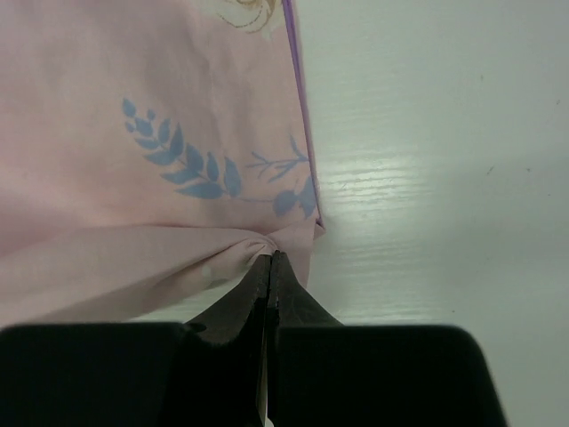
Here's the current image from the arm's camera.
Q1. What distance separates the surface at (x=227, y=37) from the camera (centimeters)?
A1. 18.5

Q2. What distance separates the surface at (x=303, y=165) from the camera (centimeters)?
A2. 18.6

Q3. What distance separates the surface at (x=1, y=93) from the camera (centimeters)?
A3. 18.9

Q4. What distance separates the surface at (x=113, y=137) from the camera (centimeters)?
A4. 18.5

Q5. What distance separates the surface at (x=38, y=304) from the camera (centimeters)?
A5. 18.5

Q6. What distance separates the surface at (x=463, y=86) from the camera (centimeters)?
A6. 18.5

